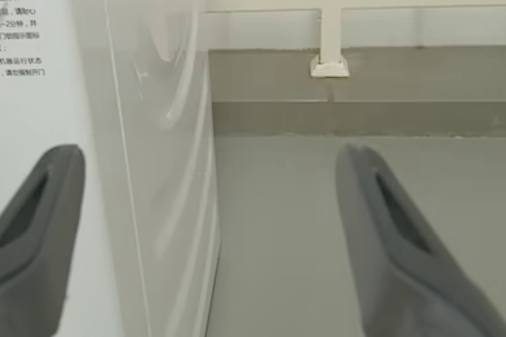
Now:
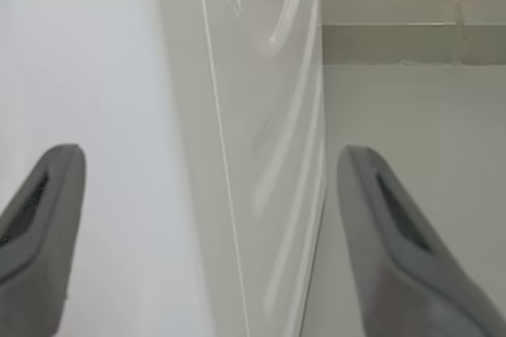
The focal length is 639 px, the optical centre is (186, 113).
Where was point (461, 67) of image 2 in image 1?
[334, 137]
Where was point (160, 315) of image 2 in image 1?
[82, 336]
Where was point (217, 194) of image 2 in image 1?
[128, 235]
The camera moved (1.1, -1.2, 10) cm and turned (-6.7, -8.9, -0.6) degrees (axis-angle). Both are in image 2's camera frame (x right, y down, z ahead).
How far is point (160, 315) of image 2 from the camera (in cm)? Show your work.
Match in image 1: (82, 336)
Lens distortion: small
Without the rotation = (82, 336) rotated by (6.7, 8.9, 0.6) degrees = (182, 252)
Disparity in y = 252 - 315 = -63 px
Pixels from centre = 252 - 113 = 139 px
Depth = (focal length × move down - pixels from centre × move ahead) / disparity = (639 × (-1.2) - 139 × 10) / (-63) = (-766.8 - 1390) / (-63) = -2156.8 / (-63) = 34.2 cm
